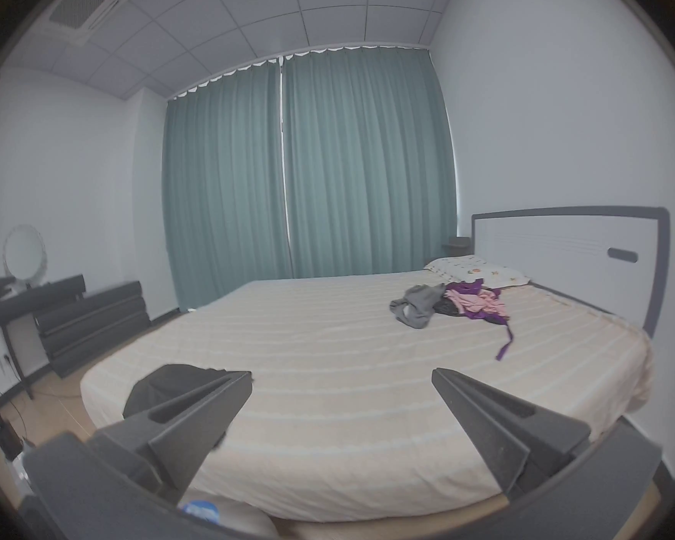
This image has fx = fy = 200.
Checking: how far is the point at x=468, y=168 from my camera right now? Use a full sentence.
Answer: The point at x=468, y=168 is at a depth of 1.47 meters.
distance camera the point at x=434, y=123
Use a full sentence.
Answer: In this image, the depth of the point at x=434, y=123 is roughly 1.62 meters.
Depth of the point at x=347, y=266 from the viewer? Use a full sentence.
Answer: The distance between the lens and the point at x=347, y=266 is 1.92 meters.
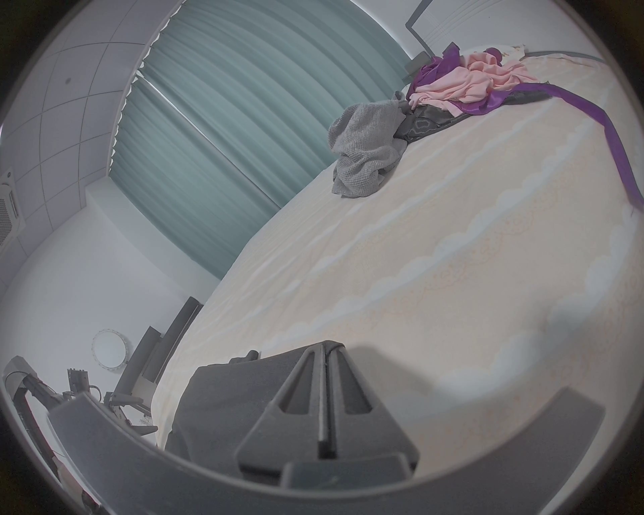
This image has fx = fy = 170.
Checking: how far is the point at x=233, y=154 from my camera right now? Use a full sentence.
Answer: The point at x=233, y=154 is at a depth of 1.33 meters.
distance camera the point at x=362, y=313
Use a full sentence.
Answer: In this image, the depth of the point at x=362, y=313 is roughly 0.12 meters.
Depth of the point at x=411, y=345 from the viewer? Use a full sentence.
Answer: The distance between the lens and the point at x=411, y=345 is 0.08 meters.
